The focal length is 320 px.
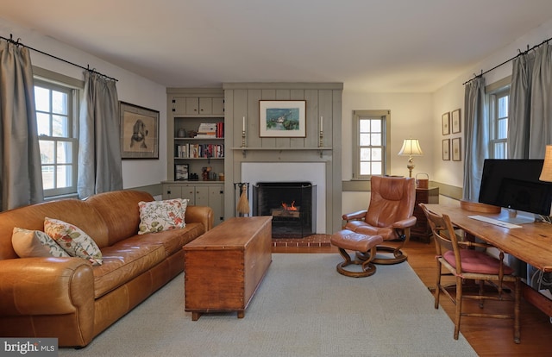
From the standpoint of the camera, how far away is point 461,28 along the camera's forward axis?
2971 mm

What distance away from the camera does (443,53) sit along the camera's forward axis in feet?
12.0

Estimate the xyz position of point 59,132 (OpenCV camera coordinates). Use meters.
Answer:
(-2.35, -0.50, 3.46)

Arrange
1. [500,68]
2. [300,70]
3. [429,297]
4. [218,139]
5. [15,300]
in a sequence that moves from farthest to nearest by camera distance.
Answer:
1. [218,139]
2. [300,70]
3. [500,68]
4. [429,297]
5. [15,300]

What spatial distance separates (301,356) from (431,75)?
166 inches

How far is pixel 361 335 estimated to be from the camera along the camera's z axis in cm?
222

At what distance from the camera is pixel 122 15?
8.98 ft

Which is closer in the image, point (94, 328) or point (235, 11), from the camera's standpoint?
point (94, 328)

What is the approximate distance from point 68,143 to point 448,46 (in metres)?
4.33

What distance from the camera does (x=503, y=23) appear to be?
9.46 feet

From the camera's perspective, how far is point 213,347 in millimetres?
2102

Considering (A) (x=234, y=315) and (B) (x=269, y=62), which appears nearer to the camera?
(A) (x=234, y=315)

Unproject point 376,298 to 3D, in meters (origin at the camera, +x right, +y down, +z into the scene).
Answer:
(0.89, 1.06, 2.83)

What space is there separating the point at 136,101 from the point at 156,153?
0.87 metres

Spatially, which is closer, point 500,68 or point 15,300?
point 15,300

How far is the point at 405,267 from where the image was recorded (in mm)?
3619

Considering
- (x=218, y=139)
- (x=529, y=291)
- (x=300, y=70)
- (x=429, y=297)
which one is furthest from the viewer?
(x=218, y=139)

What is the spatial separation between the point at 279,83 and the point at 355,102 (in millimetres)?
1480

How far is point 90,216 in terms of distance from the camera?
2979mm

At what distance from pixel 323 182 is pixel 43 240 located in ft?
12.3

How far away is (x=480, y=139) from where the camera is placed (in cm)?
382

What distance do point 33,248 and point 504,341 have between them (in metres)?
3.23

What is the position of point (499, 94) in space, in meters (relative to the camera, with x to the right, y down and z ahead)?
(2.66, -1.00, 3.81)
